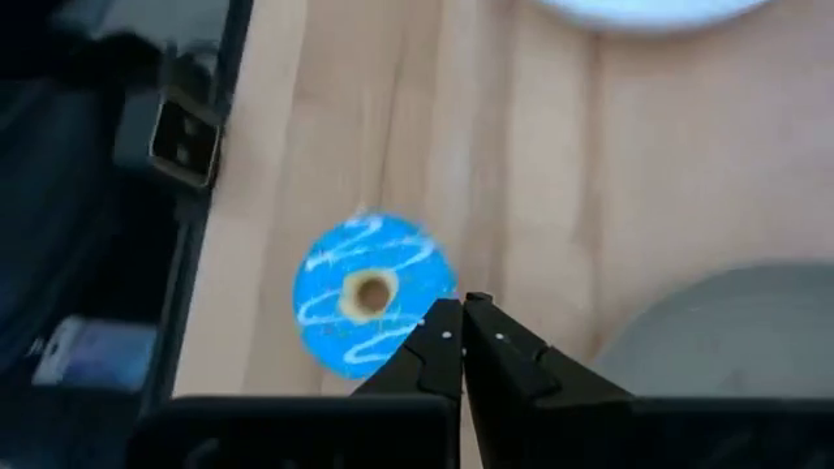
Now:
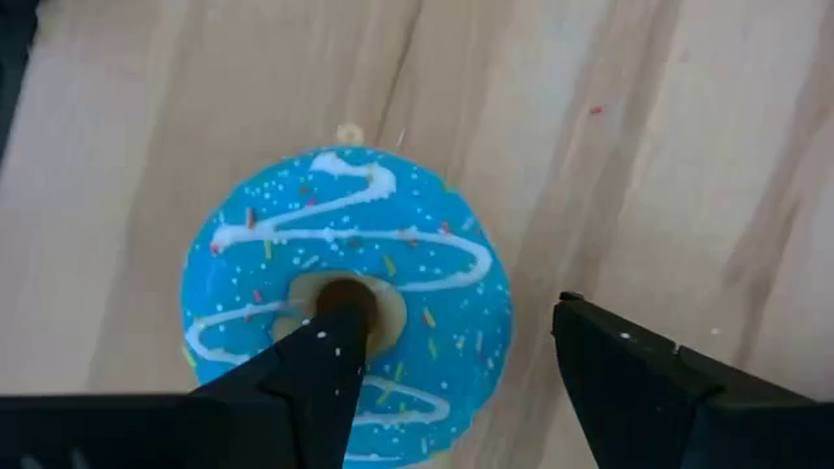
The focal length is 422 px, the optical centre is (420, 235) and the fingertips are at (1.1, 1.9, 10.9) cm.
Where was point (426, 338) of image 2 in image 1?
[409, 288]
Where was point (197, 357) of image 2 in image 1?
[302, 325]
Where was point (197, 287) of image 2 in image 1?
[301, 289]
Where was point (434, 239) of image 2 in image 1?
[404, 242]
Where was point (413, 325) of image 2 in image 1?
[405, 281]
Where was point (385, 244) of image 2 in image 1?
[381, 251]
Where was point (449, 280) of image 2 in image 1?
[414, 259]
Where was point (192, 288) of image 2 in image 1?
[299, 290]
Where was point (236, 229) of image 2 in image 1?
[316, 258]
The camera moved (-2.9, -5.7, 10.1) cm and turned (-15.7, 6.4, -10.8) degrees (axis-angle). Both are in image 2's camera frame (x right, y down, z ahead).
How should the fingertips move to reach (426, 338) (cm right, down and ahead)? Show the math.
Match in image 1: (409, 288)
Lens distortion: small
With the camera's turn undone = (409, 288) rotated by (15.7, -6.4, 10.8) degrees = (362, 165)
Parallax in y = 165 − 338 = -173 px
Pixels from centre = 165 − 235 = -70 px
Depth = (focal length × move down − pixels from centre × move ahead) ÷ parallax = (422 × (-5.7) − (-70) × 10.1) ÷ (-173) = (-2405.4 − (-707)) ÷ (-173) = -1698.4 ÷ (-173) = 9.8 cm
Right of the camera = (x − centre x) × depth ÷ focal length = (426 − 420) × 9.8 ÷ 422 = 0.1 cm
Down from the camera = (y − centre y) × depth ÷ focal length = (338 − 235) × 9.8 ÷ 422 = 2.4 cm
From the fingertips = (right, down, depth) − fingertips = (0.1, 2.4, 9.8) − (1.1, 1.9, 10.9) = (-1.0, 0.5, -1.1) cm
Between the fingers? yes
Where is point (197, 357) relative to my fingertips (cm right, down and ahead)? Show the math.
Match in image 1: (302, 325)
Lens distortion: small
With the camera's turn undone = (302, 325) rotated by (15.7, -6.4, 10.8) degrees = (247, 181)
Parallax in y = 181 − 357 = -176 px
Pixels from centre = 181 − 235 = -54 px
Depth = (focal length × move down − pixels from centre × move ahead) ÷ parallax = (422 × (-5.7) − (-54) × 10.1) ÷ (-176) = (-2405.4 − (-545.4)) ÷ (-176) = -1860 ÷ (-176) = 10.6 cm
Right of the camera = (x − centre x) × depth ÷ focal length = (197 − 420) × 10.6 ÷ 422 = -5.6 cm
Down from the camera = (y − centre y) × depth ÷ focal length = (357 − 235) × 10.6 ÷ 422 = 3.1 cm
From the fingertips = (right, down, depth) − fingertips = (-5.6, 3.1, 10.6) − (1.1, 1.9, 10.9) = (-6.7, 1.2, -0.3) cm
Between the fingers? no
